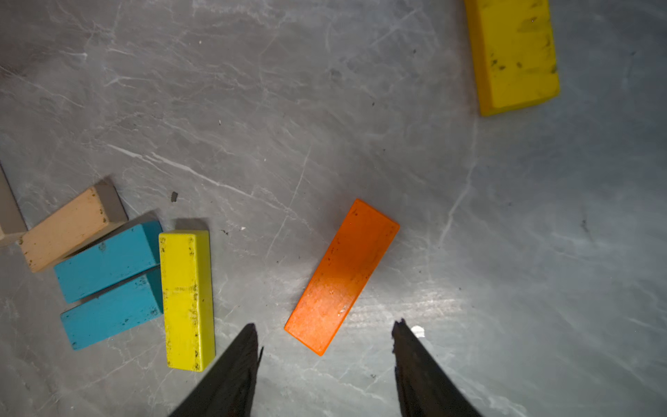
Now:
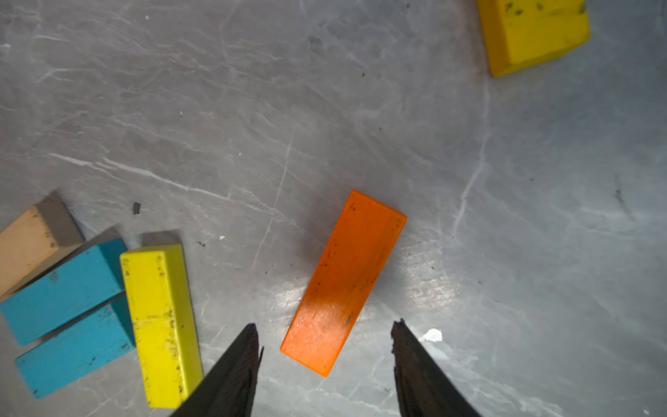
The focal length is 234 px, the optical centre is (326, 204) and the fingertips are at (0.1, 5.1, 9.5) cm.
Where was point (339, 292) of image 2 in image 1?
[338, 283]
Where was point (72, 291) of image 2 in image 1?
[116, 261]
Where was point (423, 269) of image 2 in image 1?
[412, 272]
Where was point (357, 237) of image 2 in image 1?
[357, 239]
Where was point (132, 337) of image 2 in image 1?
[161, 305]
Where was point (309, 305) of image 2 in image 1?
[311, 292]
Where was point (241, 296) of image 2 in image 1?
[254, 280]
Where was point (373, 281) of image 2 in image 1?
[367, 277]
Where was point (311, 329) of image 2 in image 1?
[312, 313]
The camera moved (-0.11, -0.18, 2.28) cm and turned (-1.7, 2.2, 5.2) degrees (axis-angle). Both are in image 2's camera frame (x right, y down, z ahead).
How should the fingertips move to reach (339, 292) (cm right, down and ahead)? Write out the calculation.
Match in image 1: (338, 283)
Lens distortion: small
Without the rotation = (338, 283) rotated by (1.7, -2.2, -5.2) degrees = (336, 274)
Parallax in y = 274 - 292 = -18 px
Pixels from centre = 274 - 204 = 70 px
Depth = (focal length × move down - pixels from centre × move ahead) / parallax = (234 × (-0.18) - 70 × 2.28) / (-18) = (-42.12 - 159.6) / (-18) = -201.72 / (-18) = 11.2 cm
Right of the camera ≈ 0.6 cm
Down from the camera ≈ 3.9 cm
From the fingertips = (right, down, depth) - fingertips = (0.6, 3.9, 11.2) - (0.1, 5.1, 9.5) = (0.5, -1.2, 1.7) cm
Would the fingertips close on that exact spot? no
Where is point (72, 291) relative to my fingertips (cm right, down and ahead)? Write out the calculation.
Match in image 1: (116, 261)
Lens distortion: small
Without the rotation = (116, 261) rotated by (1.7, -2.2, -5.2) degrees = (107, 275)
Parallax in x = 107 - 72 = 35 px
Pixels from centre = 107 - 326 = -219 px
Depth = (focal length × move right - pixels from centre × move ahead) / parallax = (234 × (-0.11) - (-219) × 2.28) / 35 = (-25.74 - (-499.32)) / 35 = 473.58 / 35 = 13.5 cm
Right of the camera ≈ -14.7 cm
Down from the camera ≈ 4.7 cm
From the fingertips = (right, down, depth) - fingertips = (-14.7, 4.7, 13.5) - (0.1, 5.1, 9.5) = (-14.8, -0.4, 4.0) cm
Would the fingertips close on that exact spot? no
